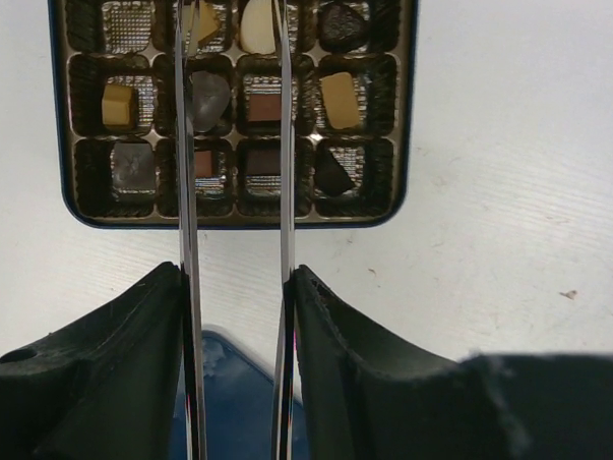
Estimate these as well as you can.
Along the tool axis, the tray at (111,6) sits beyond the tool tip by 15 centimetres.
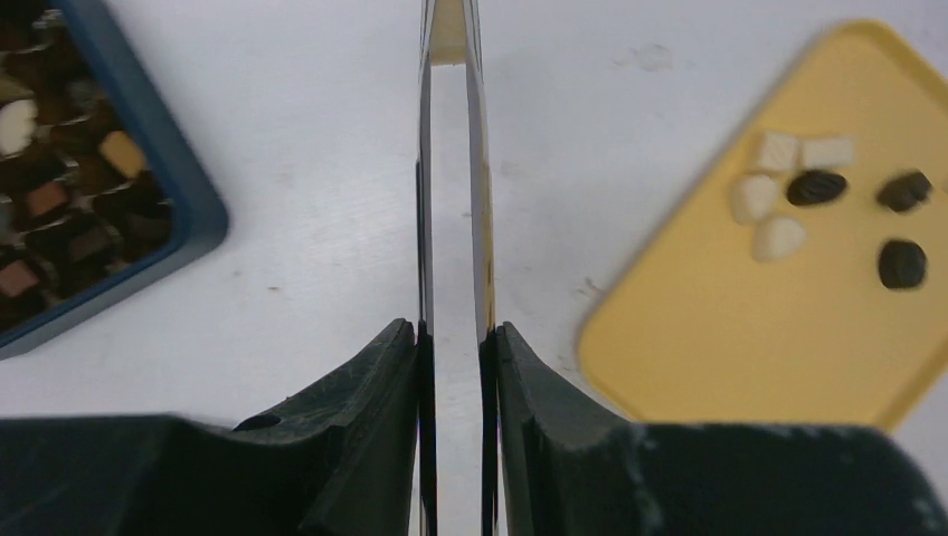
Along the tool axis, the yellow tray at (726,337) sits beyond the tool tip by 10 centimetres.
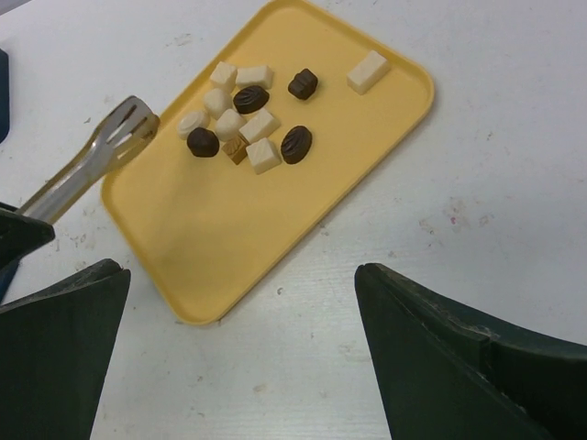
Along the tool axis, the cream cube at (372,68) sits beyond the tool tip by 24 centimetres.
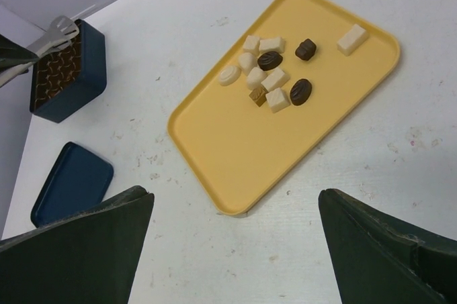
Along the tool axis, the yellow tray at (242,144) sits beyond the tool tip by 20 centimetres.
